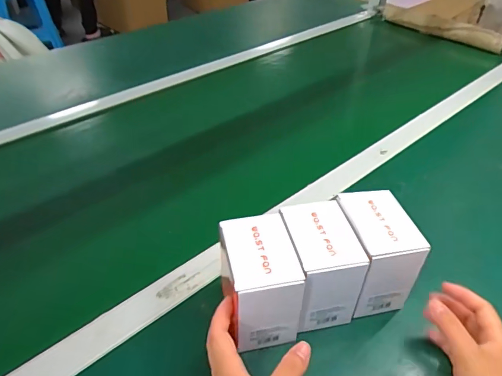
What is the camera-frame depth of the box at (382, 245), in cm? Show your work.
Edges: (376, 190), (394, 310)
Real size across the view ~ 13.0 cm
Size in the image = sqrt((394 - 376)**2 + (310 - 190)**2) = 121 px
Focal length ~ 400 px
Distance = focal length * real size / size in the image = 400 * 13.0 / 121 = 43.0 cm
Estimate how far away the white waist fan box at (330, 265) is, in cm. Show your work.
Edges: (319, 201), (338, 325)
Real size across the view ~ 13.0 cm
Size in the image = sqrt((338 - 319)**2 + (325 - 201)**2) = 125 px
Distance = focal length * real size / size in the image = 400 * 13.0 / 125 = 41.6 cm
